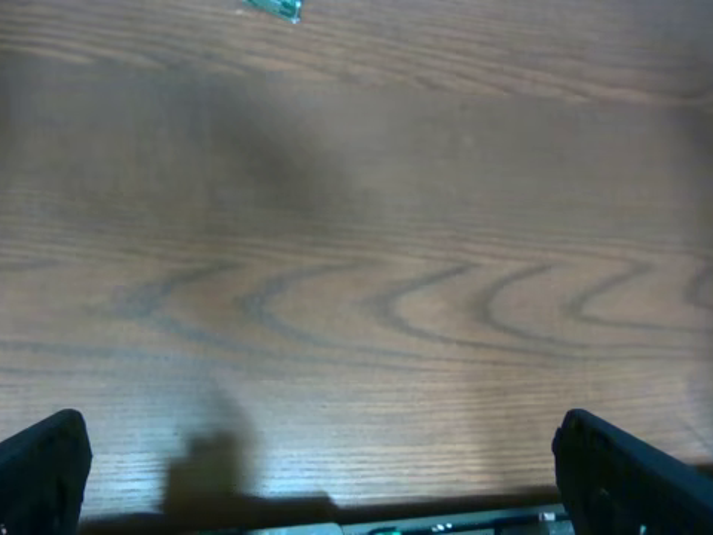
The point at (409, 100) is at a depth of 483mm.
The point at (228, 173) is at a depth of 419mm.
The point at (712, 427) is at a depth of 495mm.
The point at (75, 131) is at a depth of 391mm.
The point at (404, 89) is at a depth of 484mm.
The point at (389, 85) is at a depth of 480mm.
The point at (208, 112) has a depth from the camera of 426mm.
